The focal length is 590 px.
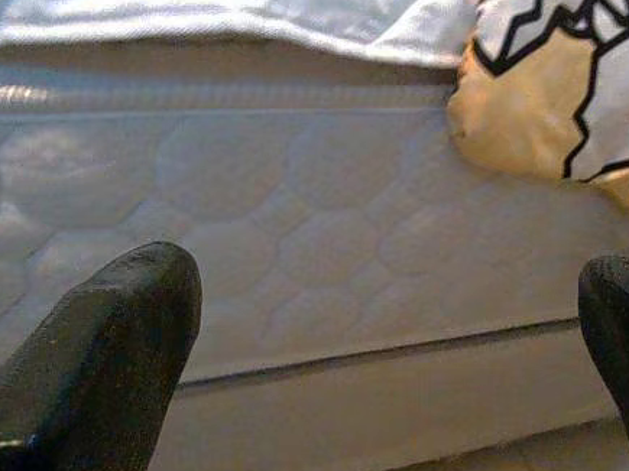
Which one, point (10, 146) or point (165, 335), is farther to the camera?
point (10, 146)

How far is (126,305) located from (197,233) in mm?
245

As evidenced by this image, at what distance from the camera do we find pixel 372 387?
483mm

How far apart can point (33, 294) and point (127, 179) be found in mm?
86

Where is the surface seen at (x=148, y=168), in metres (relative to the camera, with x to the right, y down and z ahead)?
(-0.079, -0.033, 0.284)

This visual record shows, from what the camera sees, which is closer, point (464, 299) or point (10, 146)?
point (10, 146)

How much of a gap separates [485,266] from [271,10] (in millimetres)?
243

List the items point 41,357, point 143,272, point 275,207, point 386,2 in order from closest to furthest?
1. point 41,357
2. point 143,272
3. point 386,2
4. point 275,207

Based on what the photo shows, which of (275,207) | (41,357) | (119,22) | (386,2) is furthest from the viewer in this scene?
(275,207)

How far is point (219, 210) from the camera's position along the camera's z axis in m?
0.312

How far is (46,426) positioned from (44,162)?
0.770 feet

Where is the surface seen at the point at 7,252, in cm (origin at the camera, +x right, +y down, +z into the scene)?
(-14.9, 0.8, 29.3)

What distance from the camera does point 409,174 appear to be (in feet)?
1.094

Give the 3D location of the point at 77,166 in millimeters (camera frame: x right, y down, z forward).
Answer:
(-109, -32, 274)

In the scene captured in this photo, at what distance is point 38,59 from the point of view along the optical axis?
0.243 m

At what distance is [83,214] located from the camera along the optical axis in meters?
0.291

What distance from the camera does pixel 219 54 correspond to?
259 millimetres

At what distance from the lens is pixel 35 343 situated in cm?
7.0

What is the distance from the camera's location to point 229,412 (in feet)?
1.458

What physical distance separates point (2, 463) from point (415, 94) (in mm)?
272

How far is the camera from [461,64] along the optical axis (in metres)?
0.289

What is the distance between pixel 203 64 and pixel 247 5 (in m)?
0.033

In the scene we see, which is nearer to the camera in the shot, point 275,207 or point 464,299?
point 275,207
